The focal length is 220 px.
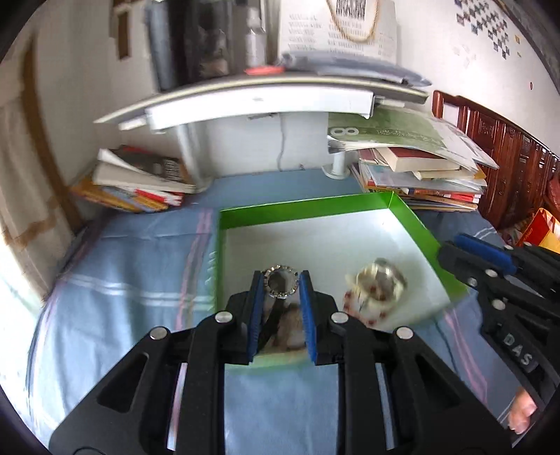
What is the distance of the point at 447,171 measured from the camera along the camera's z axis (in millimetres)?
300

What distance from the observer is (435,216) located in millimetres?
348

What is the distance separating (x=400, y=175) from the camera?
32.4cm

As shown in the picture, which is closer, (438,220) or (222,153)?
(438,220)

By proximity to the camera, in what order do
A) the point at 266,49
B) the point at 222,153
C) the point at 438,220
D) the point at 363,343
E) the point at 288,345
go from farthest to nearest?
1. the point at 222,153
2. the point at 438,220
3. the point at 266,49
4. the point at 288,345
5. the point at 363,343

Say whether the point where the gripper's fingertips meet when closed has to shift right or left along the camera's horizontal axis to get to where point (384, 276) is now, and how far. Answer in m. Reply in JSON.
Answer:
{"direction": "right", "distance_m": 0.130}

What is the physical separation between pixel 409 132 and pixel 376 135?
0.068 m

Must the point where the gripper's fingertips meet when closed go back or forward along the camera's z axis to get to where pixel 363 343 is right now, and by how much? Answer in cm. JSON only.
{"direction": "back", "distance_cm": 6.9}

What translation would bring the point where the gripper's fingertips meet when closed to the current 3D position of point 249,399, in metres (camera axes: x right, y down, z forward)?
(-0.031, 0.150, 0.035)

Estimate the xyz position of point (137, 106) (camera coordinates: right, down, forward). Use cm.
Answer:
(-16.2, -13.3, 18.0)

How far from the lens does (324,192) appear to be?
46.0 cm

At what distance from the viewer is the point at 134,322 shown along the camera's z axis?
22.3 centimetres

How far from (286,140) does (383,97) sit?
326 mm

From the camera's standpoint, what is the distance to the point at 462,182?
30.3cm

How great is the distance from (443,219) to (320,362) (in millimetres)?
424

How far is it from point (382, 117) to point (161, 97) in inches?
13.72

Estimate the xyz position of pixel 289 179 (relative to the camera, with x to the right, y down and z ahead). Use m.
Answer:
(0.024, -0.104, 0.513)

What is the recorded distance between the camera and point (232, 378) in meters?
0.184

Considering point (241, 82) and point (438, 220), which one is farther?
point (438, 220)

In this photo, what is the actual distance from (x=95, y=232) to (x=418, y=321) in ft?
2.107

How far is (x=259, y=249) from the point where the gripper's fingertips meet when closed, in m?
0.196

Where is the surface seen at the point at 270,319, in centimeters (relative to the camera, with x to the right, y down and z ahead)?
(-1.0, 10.8, 22.4)

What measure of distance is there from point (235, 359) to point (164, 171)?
45.4 centimetres

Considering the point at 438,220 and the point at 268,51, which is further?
the point at 438,220

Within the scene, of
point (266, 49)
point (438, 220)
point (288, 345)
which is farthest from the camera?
point (438, 220)

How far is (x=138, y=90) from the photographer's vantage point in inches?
14.34

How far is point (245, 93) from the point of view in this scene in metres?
0.185
